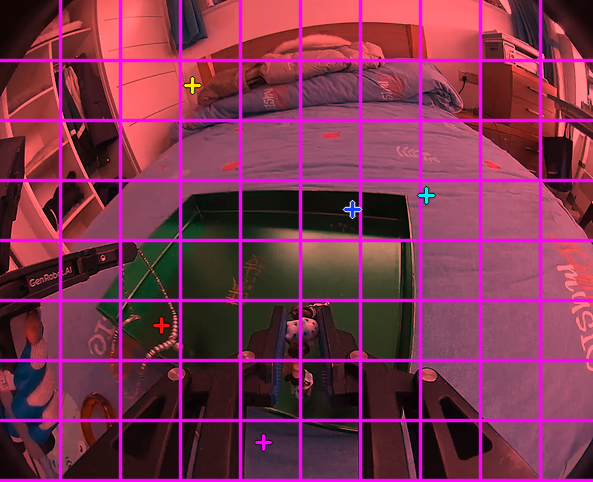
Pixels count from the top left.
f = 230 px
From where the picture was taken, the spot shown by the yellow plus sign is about 131 centimetres away.
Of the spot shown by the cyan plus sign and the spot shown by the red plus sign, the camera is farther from the spot shown by the cyan plus sign.
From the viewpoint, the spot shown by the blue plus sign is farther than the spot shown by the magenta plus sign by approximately 14 centimetres.
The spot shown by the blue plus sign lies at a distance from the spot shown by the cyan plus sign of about 12 centimetres.
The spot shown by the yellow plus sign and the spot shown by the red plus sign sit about 196 centimetres from each other.
